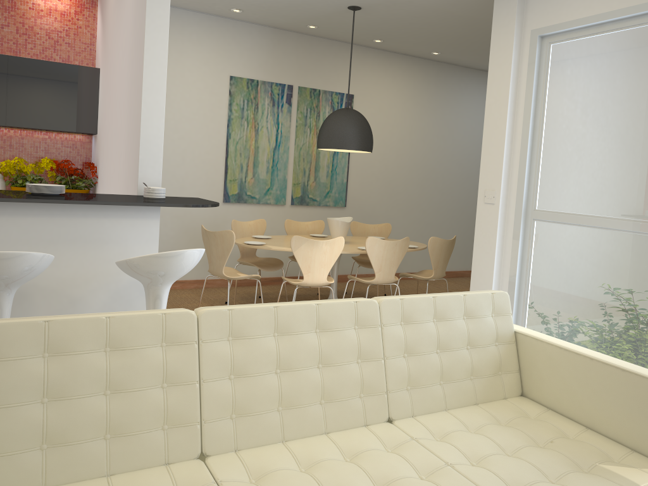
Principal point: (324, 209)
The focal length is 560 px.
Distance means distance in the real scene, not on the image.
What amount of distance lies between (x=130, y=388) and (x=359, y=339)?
909 mm

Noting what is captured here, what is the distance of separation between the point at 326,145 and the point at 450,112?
10.8 ft

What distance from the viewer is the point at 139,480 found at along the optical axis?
5.70ft

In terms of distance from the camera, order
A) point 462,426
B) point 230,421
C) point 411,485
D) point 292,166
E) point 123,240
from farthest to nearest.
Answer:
point 292,166 → point 123,240 → point 462,426 → point 230,421 → point 411,485

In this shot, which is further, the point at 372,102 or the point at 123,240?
the point at 372,102

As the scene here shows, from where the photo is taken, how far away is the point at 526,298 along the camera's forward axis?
4.55 m

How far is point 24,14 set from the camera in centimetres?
555

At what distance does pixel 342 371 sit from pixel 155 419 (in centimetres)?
73

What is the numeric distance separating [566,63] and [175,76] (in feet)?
13.4

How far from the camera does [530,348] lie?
2.64 m

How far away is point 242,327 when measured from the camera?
2059 mm

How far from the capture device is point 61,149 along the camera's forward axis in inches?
229

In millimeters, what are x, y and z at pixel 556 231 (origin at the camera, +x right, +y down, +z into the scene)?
(1795, 170, 4323)

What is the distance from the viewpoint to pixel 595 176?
4.05m

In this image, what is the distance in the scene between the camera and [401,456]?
2017mm

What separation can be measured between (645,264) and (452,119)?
494 centimetres

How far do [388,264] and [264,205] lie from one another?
2.24 meters

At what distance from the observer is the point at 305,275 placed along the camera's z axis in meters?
4.94

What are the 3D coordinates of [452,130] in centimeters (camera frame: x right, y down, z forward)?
(193, -119, 838)

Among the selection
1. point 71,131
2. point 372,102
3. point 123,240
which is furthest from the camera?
point 372,102

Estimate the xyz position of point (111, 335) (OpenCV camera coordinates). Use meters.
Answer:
(-0.70, 0.41, 1.84)

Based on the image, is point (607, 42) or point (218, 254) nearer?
point (607, 42)

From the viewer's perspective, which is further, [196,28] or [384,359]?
[196,28]
